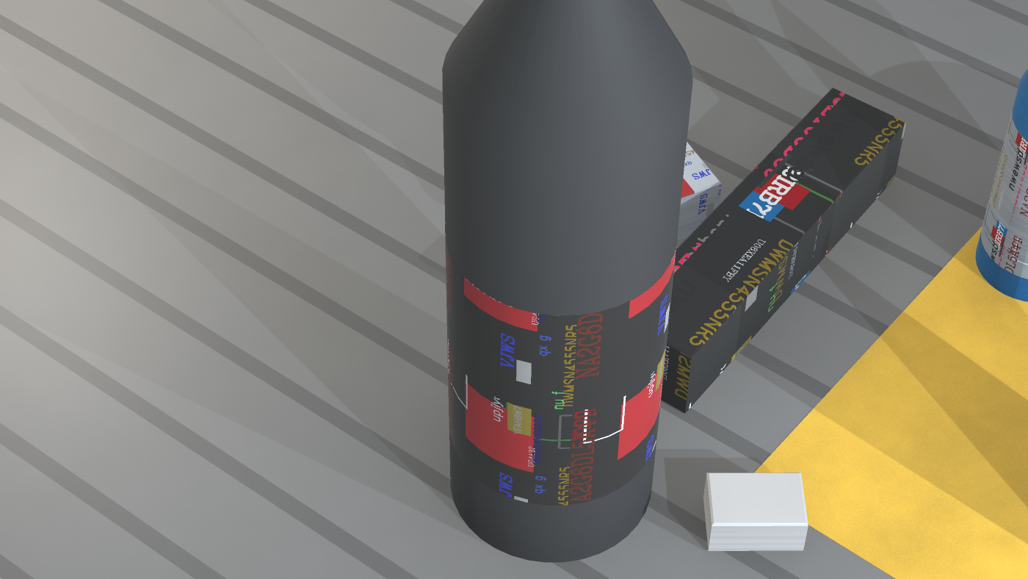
Next, the distance between the box @ 773,236 and the block @ 755,511. Use cm. 14.4 centimeters
What's the camera depth reading for the box @ 773,236 (cm)? I'd estimate 92.1 centimeters.
what depth is the block @ 755,511 at
Use cm. I'd say 84.0 centimeters.
what depth is the spot at 451,147 at
Use cm. Its depth is about 70.6 centimeters.
What distance is there between the spot at 621,386 and the spot at 565,306 (cm)? The distance is about 5.8 centimeters.
